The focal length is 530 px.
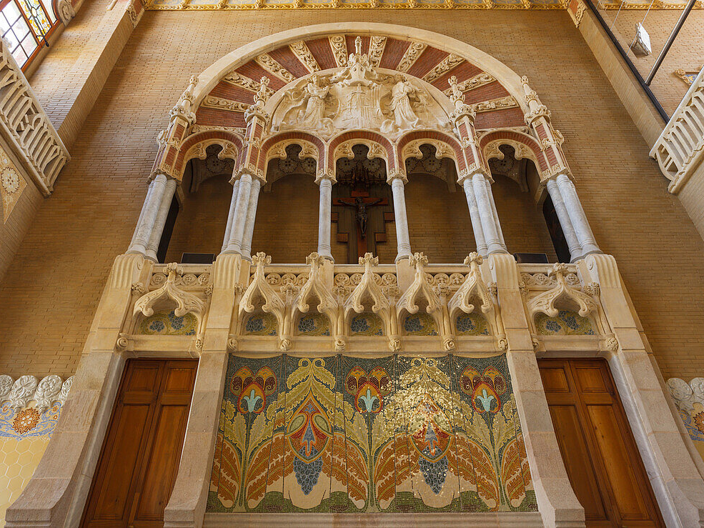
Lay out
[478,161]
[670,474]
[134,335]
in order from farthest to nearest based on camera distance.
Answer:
[478,161] → [134,335] → [670,474]

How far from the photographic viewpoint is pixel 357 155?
10609 millimetres

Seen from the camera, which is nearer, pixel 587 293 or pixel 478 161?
pixel 587 293

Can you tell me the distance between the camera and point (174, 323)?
7035 mm

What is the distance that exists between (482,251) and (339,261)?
2.88 metres

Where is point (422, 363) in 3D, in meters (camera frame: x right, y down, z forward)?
(0.90, 1.27, 6.77)

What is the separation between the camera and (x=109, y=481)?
19.6ft

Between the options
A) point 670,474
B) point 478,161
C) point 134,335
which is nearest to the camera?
point 670,474

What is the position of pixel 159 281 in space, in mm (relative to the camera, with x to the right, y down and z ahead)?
(-2644, 245, 7298)

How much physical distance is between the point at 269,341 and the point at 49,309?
314cm

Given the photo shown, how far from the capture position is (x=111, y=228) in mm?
8299

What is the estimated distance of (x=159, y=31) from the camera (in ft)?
39.2

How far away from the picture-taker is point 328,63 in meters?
11.0

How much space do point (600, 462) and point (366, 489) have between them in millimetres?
2773

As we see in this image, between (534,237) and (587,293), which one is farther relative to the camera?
(534,237)

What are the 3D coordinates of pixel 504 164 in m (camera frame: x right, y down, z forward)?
(3.05, -1.99, 10.62)

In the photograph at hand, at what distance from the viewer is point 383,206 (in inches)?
414

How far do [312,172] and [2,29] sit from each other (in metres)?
6.10

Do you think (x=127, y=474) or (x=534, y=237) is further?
(x=534, y=237)

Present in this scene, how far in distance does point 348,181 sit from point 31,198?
5568 mm

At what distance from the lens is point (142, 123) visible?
986 cm

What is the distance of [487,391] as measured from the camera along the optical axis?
6543 mm

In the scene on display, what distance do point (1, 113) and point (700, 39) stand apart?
13.8m
